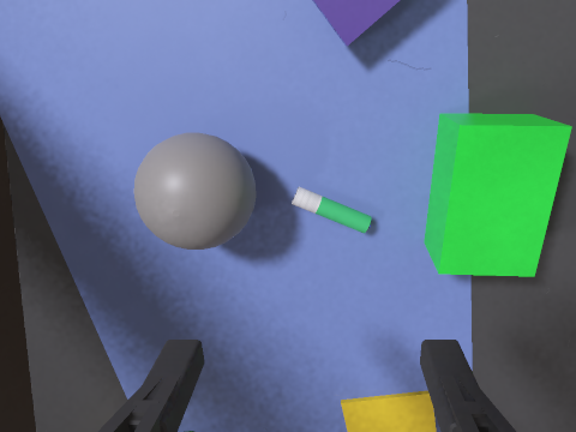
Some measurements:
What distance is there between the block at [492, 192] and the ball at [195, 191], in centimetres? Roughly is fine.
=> 13 cm
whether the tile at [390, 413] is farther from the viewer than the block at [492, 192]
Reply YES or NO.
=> YES
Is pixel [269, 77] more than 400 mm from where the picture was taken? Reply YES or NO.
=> NO
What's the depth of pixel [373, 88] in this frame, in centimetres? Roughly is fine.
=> 20 cm
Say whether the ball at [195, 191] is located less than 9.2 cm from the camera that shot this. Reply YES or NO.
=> NO
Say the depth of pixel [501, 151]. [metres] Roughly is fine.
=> 0.17 m
